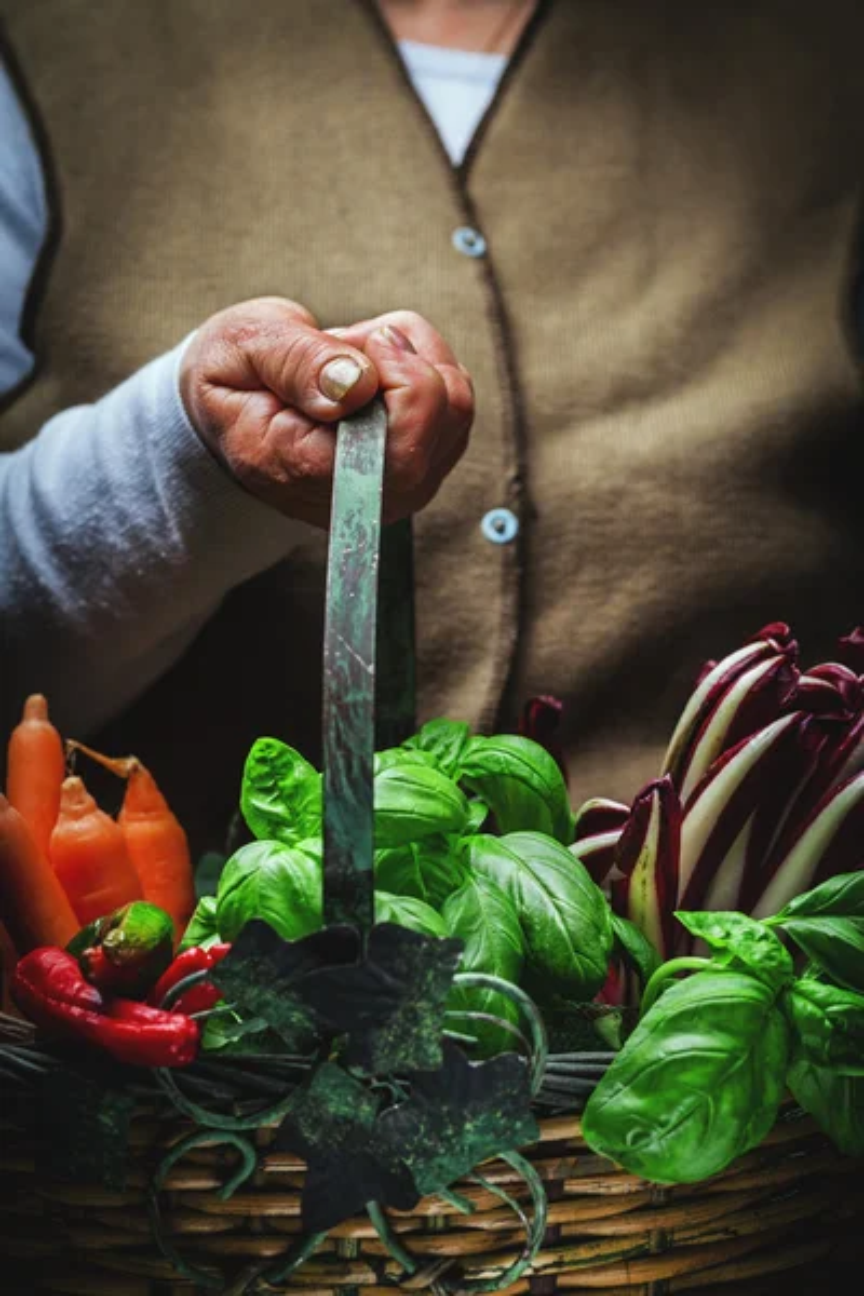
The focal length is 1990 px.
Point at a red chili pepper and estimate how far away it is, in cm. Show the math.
Location: (98, 1016)
Endpoints: (16, 973), (195, 1057)
Size in the image = √((195 - 16)² + (1057 - 973)²) = 198 px
True size ≈ 8.3 cm
Distance from the camera = focal length · true size / size in the image = 1990 · 8.3 / 198 = 83.4 cm
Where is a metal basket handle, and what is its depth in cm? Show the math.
Location: (361, 657)
Endpoints: (353, 925), (379, 398)
Size in the image = √((379 - 353)² + (925 - 398)²) = 528 px
True size ≈ 21.0 cm
Distance from the camera = focal length · true size / size in the image = 1990 · 21.0 / 528 = 79.1 cm
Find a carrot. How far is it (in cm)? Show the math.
Location: (152, 839)
Endpoints: (117, 757), (184, 929)
Size in the image = √((184 - 117)² + (929 - 757)²) = 185 px
True size ≈ 10.0 cm
Distance from the camera = focal length · true size / size in the image = 1990 · 10.0 / 185 = 107.6 cm
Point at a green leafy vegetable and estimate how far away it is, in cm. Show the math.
Location: (694, 1081)
Endpoints: (625, 1167), (767, 988)
Size in the image = √((767 - 625)² + (1167 - 988)²) = 228 px
True size ≈ 9.4 cm
Distance from the camera = focal length · true size / size in the image = 1990 · 9.4 / 228 = 82.0 cm
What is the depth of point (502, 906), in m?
0.865
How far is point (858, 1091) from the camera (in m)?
0.821
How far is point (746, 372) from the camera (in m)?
1.388
